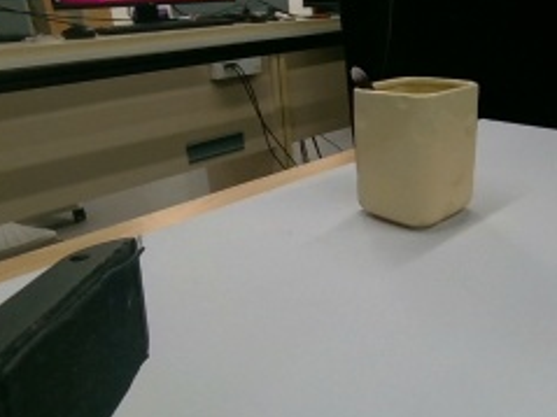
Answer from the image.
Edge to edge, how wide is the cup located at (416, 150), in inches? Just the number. 3.8
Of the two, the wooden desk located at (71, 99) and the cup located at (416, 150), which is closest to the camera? cup
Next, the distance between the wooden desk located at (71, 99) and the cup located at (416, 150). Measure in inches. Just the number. 47.8
